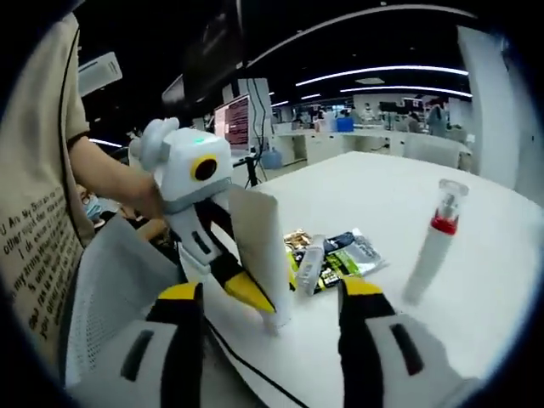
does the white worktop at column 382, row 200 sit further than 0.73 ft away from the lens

yes

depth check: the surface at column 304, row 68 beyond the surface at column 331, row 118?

yes

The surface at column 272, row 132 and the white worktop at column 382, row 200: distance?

12.8 ft

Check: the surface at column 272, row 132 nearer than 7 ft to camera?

no

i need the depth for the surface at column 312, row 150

10.1 ft

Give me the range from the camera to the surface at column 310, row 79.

14.2 ft

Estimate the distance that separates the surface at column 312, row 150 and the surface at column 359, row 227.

9.7 ft

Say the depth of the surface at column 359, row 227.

1.2 ft

